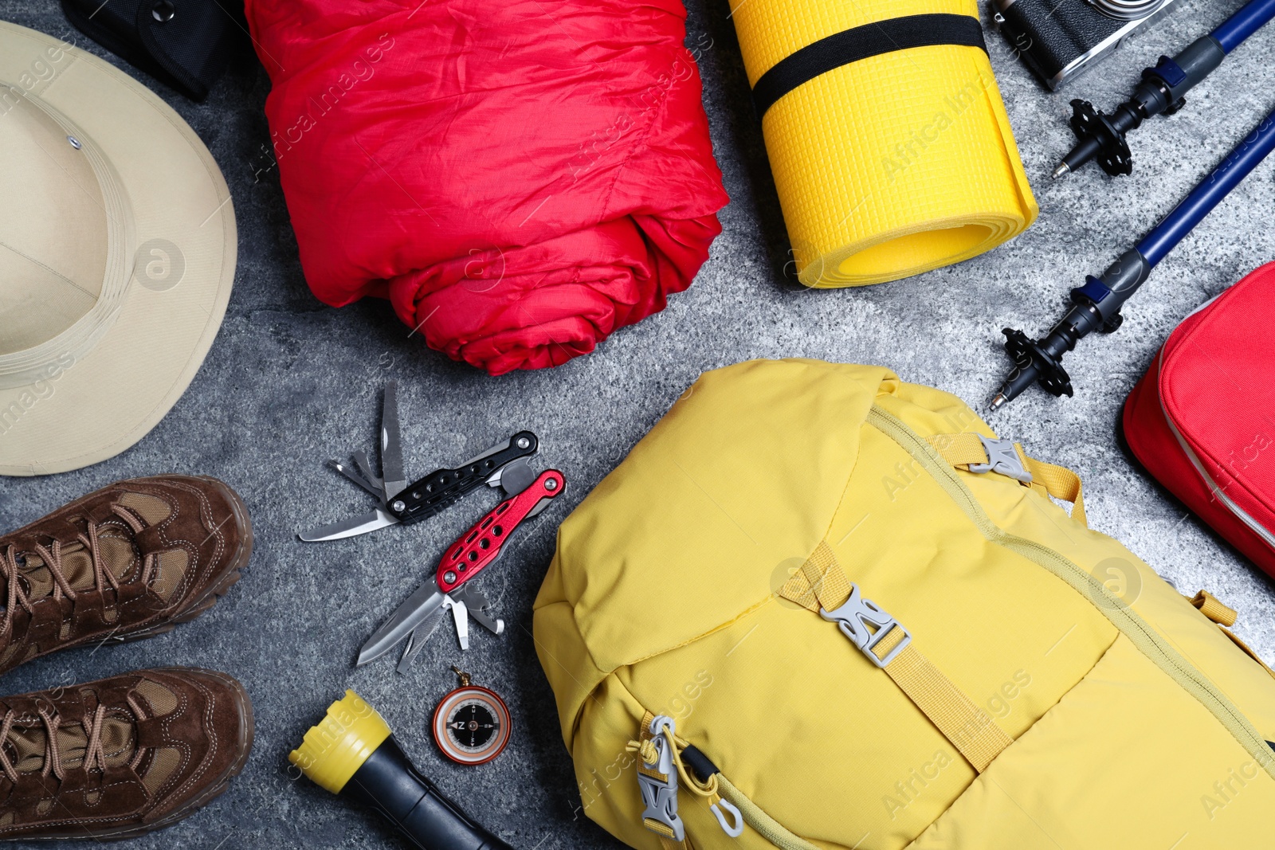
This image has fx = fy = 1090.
Figure out whether the compass or the backpack buckle at pixel x=661, y=784 is nearer the camera.

the backpack buckle

What's nearer the camera in this picture, the black elastic strap on mat at pixel x=865, y=50 or the yellow webbing strap at pixel x=904, y=667?

the yellow webbing strap

Length of the straight line joining the yellow webbing strap at pixel x=904, y=667 and the black elastic strap on mat at pixel x=865, y=50?

367 millimetres

Can you tell how far the surface at x=503, y=208 is from the camera?

616 millimetres

depth from camera for the surface at x=322, y=191

643 millimetres

Estimate the camera's range to the surface at x=139, y=244.

711 millimetres

Estimate how far from the lens the surface at x=340, y=405 is.

765 millimetres

